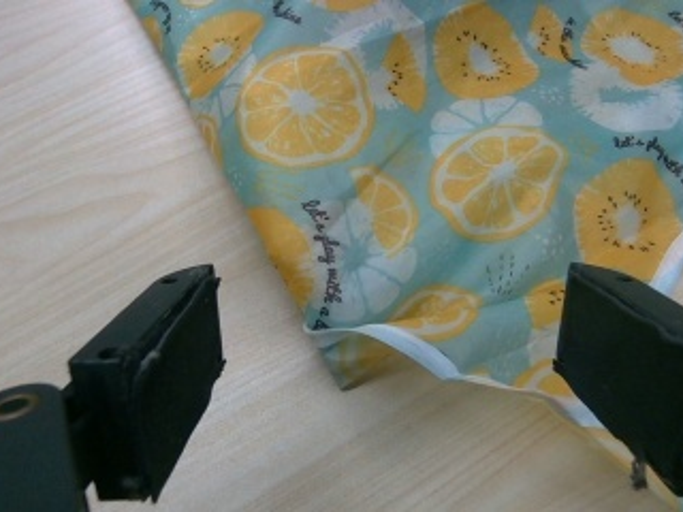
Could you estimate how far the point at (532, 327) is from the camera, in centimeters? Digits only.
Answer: 16.8
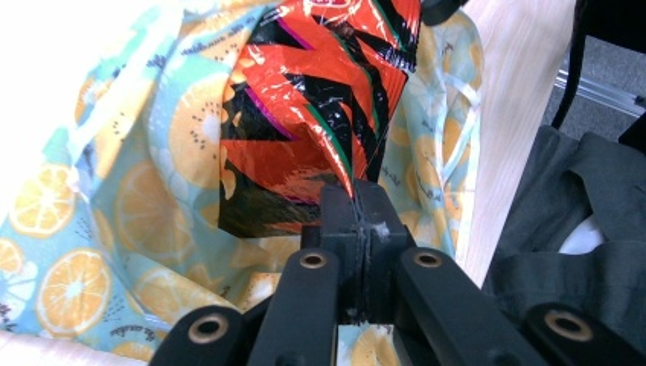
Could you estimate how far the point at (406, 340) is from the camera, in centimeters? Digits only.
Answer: 7.2
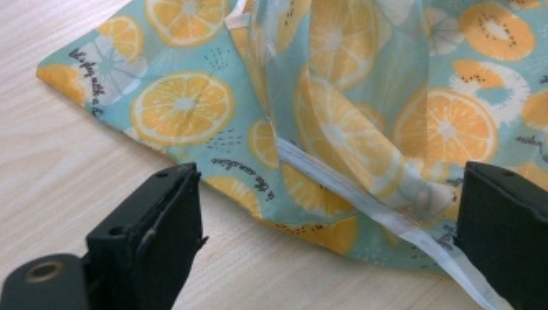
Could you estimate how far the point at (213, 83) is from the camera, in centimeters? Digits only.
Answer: 20.3
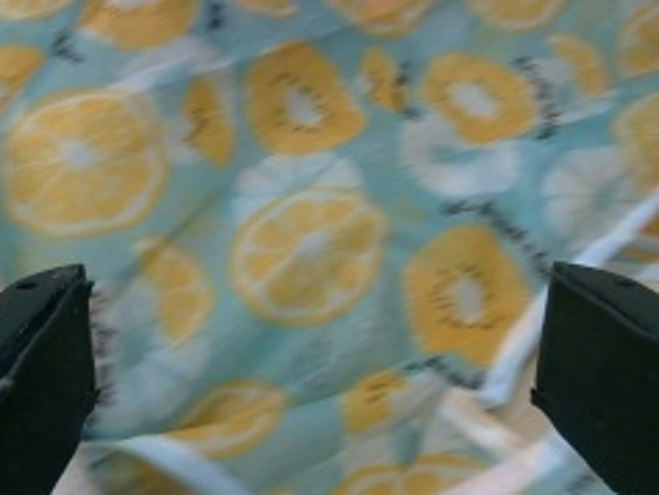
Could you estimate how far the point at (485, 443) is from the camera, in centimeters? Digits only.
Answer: 18.6
